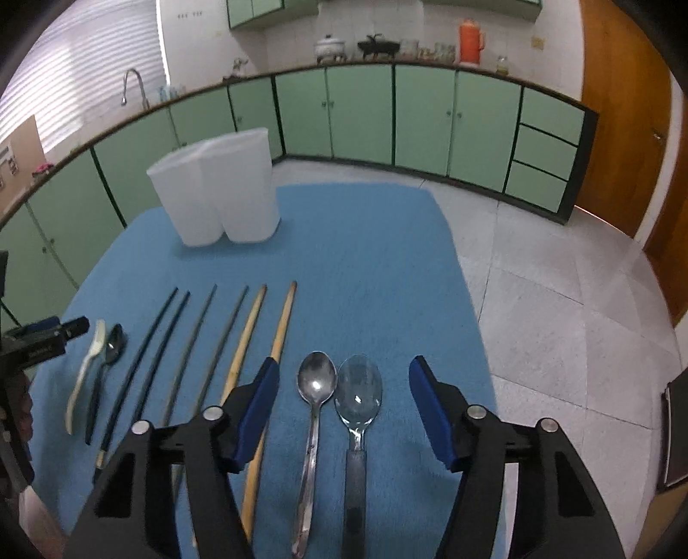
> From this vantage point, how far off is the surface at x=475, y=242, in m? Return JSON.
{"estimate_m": 1.116}
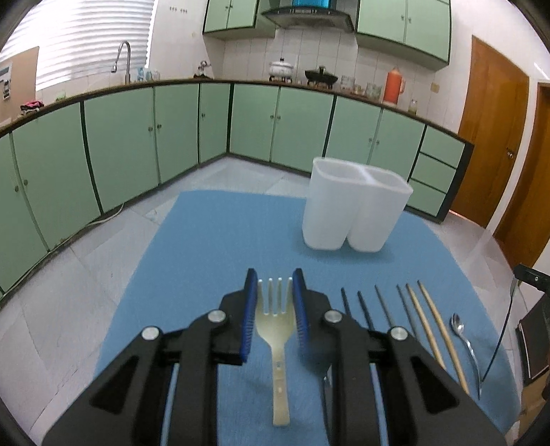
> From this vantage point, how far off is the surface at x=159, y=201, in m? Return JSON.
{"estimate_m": 1.326}
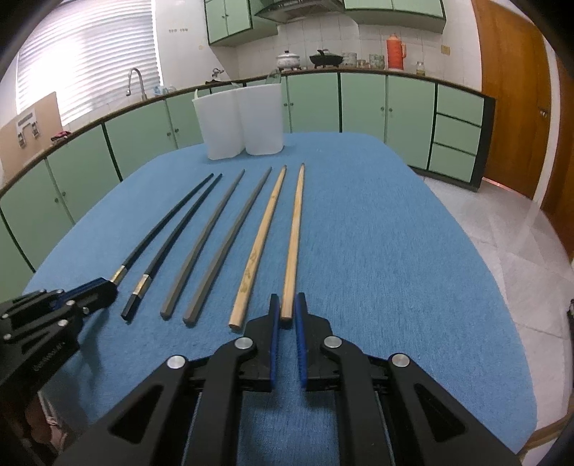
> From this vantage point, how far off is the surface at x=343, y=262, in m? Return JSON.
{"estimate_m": 0.151}
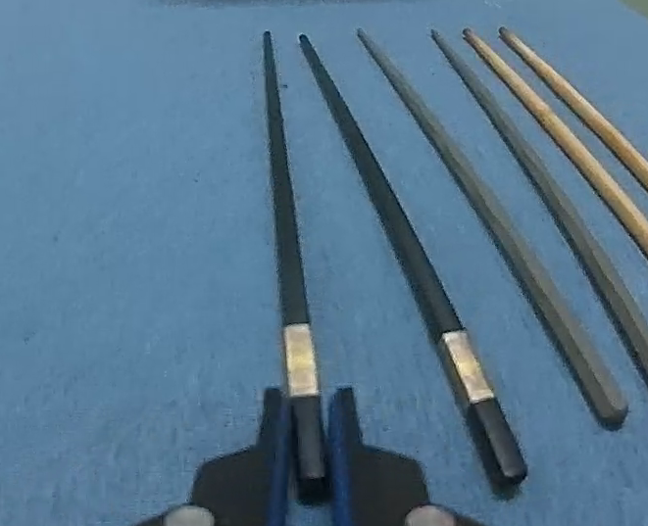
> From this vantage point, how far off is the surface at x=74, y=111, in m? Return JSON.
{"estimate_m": 0.233}
